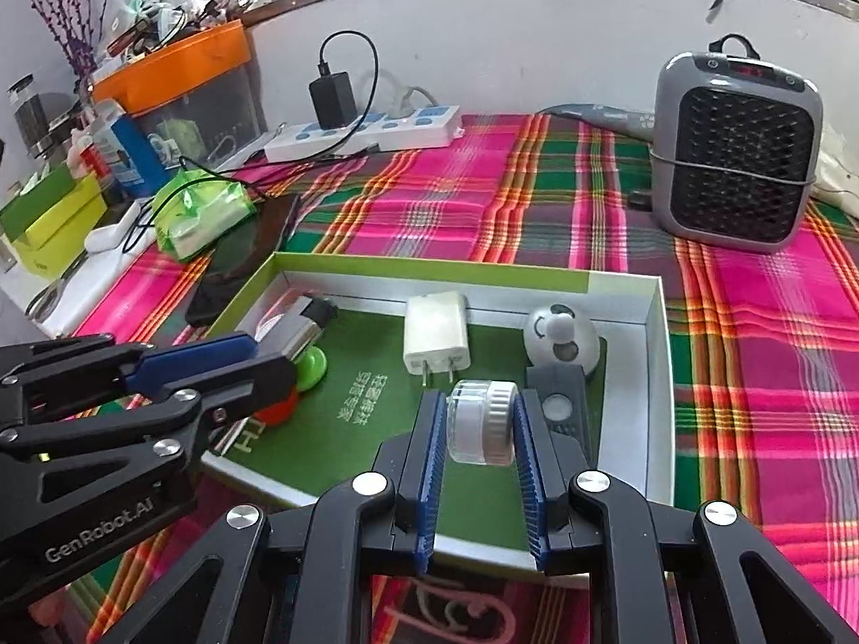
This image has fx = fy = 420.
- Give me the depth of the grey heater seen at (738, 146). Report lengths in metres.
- 0.208 metres
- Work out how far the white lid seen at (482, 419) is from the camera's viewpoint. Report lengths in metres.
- 0.112 metres
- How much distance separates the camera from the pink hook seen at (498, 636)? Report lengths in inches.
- 4.4 inches
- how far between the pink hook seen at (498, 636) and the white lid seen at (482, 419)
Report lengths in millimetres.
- 86 millimetres
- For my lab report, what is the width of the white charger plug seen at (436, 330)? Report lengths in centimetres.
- 3.2 centimetres
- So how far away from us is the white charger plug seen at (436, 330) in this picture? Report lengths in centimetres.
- 20.8 centimetres
